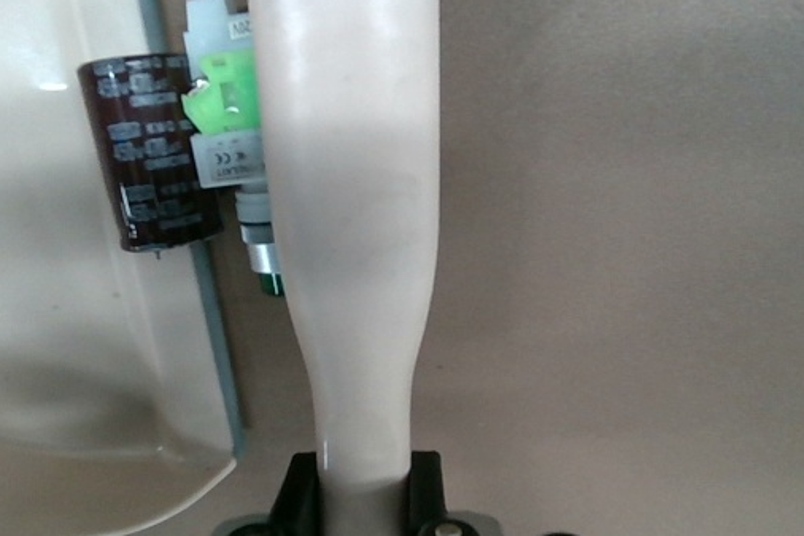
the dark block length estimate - 0.05 meters
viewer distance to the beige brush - 0.13 meters
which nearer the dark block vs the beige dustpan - the dark block
